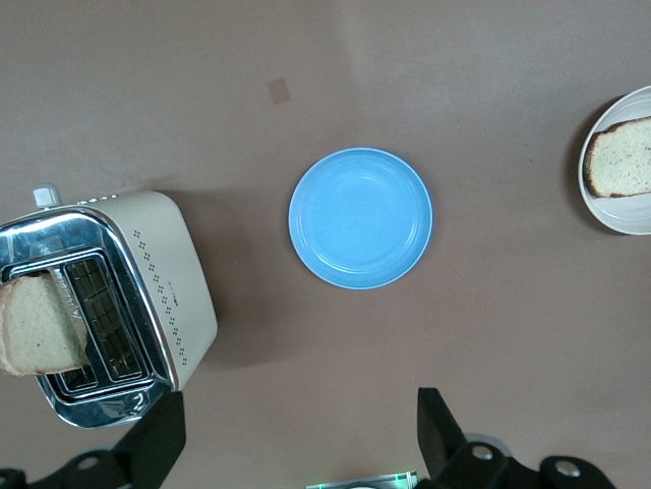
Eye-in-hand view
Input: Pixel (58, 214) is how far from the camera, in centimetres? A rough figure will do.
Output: 39 cm
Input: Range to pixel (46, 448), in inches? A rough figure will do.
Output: 26 in
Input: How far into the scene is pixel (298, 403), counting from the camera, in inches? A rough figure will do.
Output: 25 in
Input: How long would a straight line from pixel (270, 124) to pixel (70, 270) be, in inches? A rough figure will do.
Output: 12 in
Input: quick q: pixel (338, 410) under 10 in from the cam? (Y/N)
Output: N
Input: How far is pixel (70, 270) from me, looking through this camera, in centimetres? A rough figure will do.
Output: 40 cm
